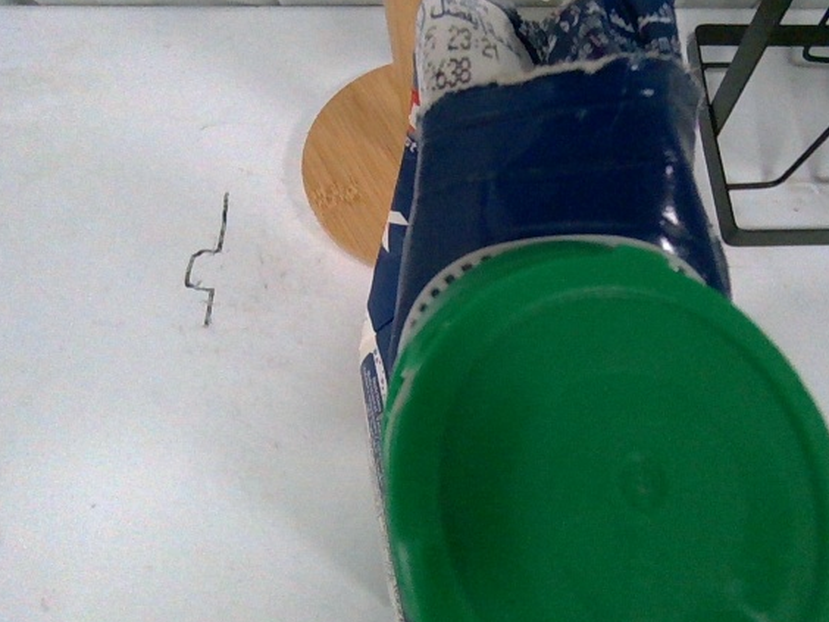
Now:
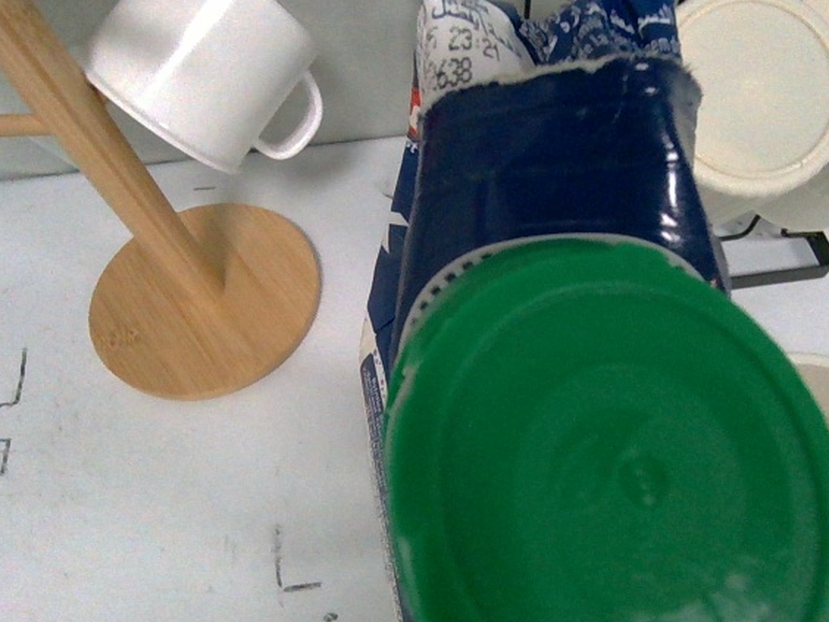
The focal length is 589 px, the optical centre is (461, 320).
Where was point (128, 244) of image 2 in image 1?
[343, 91]
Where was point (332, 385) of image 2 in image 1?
hidden
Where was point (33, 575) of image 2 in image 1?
[241, 438]
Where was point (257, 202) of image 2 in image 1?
hidden
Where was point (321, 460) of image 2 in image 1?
hidden
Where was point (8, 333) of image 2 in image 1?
[209, 173]
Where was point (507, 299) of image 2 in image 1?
moved
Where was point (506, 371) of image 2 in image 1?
moved
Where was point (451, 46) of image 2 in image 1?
moved
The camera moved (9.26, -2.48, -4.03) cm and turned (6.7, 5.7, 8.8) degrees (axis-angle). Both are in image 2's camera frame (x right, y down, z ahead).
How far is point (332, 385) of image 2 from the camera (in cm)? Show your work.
Same point in image 1: hidden, so can't triangulate
Depth: about 31.5 cm
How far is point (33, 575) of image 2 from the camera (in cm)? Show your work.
Same point in image 1: (241, 438)
Lens distortion: small
With the camera's turn undone = (241, 438) rotated by (-6.7, -5.7, -8.8) degrees = (191, 558)
Disparity in x = 191 - 33 = 158 px
Pixels from centre = 191 - 461 = -270 px
Depth = (focal length * move right - pixels from centre * move ahead) / disparity = (589 * 9.26 - (-270) * (-4.03)) / 158 = (5454.14 - 1088.1) / 158 = 4366.04 / 158 = 27.6 cm
